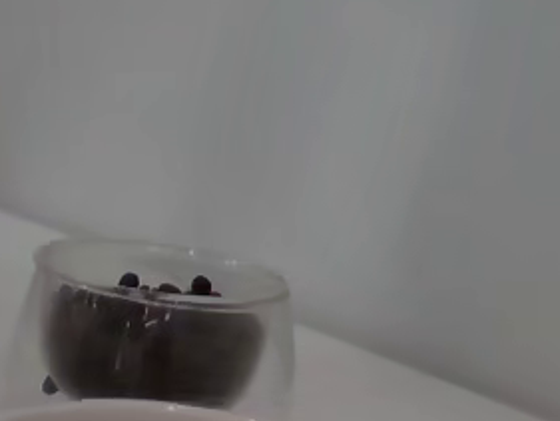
How far is the spot at (407, 330) from where the picture was taken? Give it in millimeters. No need to be exact.
Answer:
634 millimeters
Is the spot at (347, 34) less than 300 millimeters from the camera? (Y/N)
Answer:
N
Guess how far the spot at (489, 248) is from the lens. Give it in millimeters. No need to be exact.
Answer:
596 millimeters
Where along the depth axis is the spot at (134, 44), counting from the camera? Give it in millimeters. No need to be exact.
Answer:
774 millimeters
Work out how far the spot at (347, 34) is from the spot at (411, 140). Give it in millimeters. No need to be exact.
Answer:
71 millimeters
What depth does the camera see the spot at (278, 194) at? Give it in millimeters. No need to be exact.
Answer:
695 millimeters
What distance is the spot at (411, 140) from the camera at? Give it in millimeters. No need to be exact.
Answer:
627 millimeters
